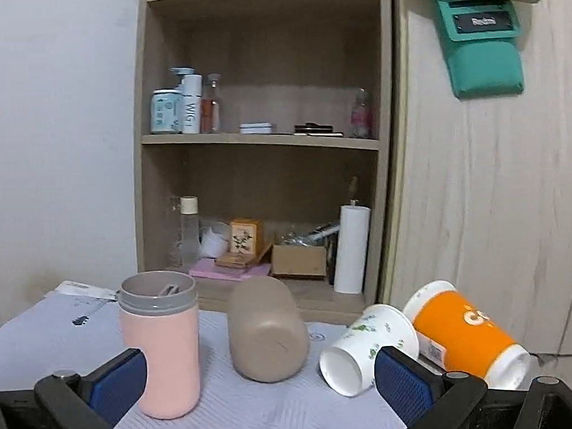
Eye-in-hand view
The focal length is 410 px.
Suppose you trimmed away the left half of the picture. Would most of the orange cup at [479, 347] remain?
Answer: yes
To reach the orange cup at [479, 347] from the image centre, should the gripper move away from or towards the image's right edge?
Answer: towards
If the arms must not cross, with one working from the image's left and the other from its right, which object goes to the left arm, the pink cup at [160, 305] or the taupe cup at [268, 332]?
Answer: the pink cup
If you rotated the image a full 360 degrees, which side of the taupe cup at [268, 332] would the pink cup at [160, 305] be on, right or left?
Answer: left
